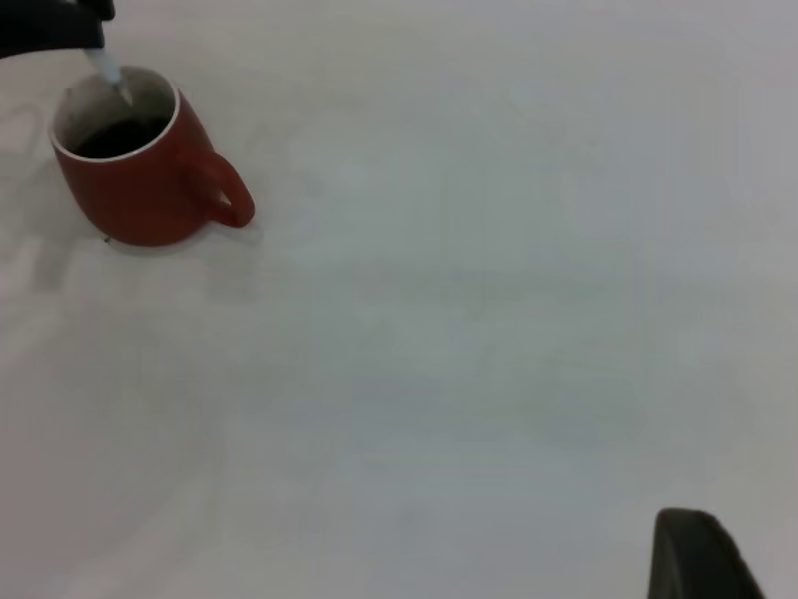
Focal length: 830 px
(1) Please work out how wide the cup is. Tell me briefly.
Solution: Maybe 9.0 cm.
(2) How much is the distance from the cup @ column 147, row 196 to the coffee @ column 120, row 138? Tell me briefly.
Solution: Around 6.0 cm.
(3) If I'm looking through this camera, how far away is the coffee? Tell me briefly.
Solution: It's about 54.7 cm away.
